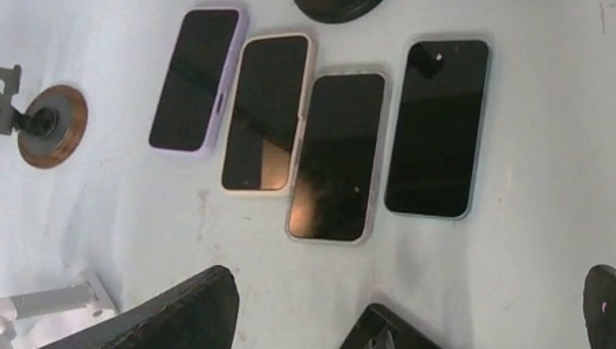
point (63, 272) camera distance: 0.627 meters.
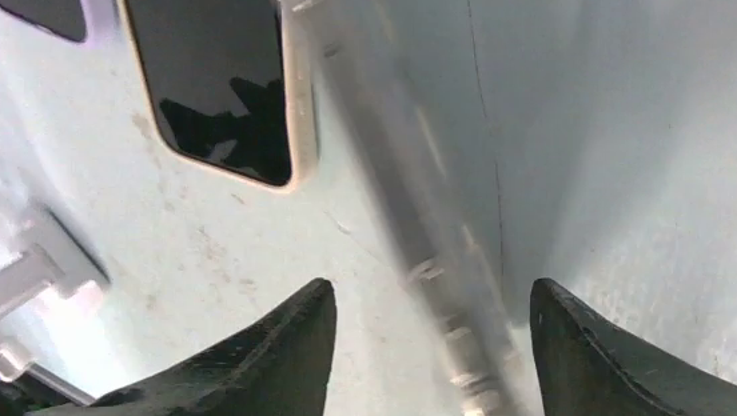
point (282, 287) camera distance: 0.261 meters.
